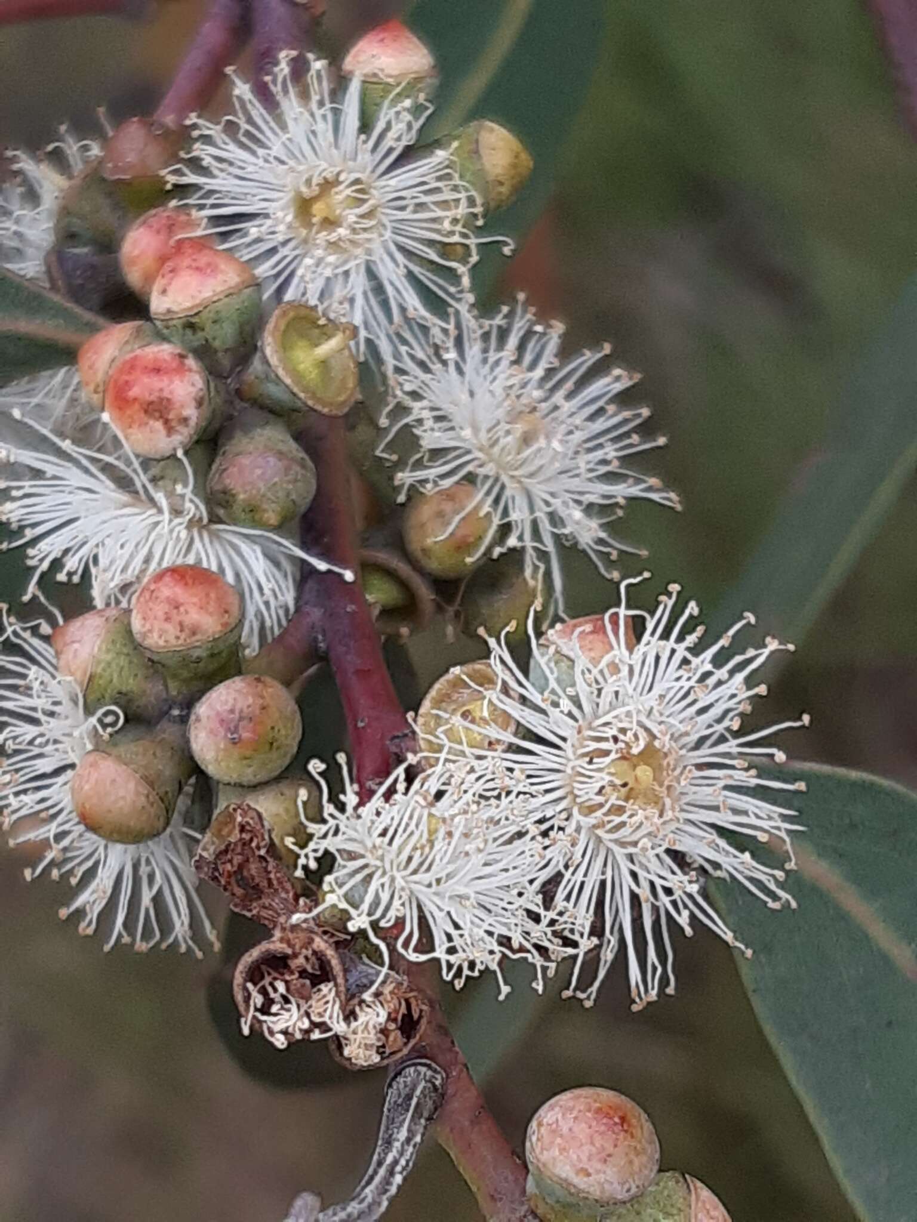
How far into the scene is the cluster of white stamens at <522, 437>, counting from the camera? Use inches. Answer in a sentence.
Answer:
The cluster of white stamens at <522, 437> sits 4.7 in from the camera.
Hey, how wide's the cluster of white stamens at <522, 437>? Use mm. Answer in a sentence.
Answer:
The cluster of white stamens at <522, 437> is roughly 16 mm across.
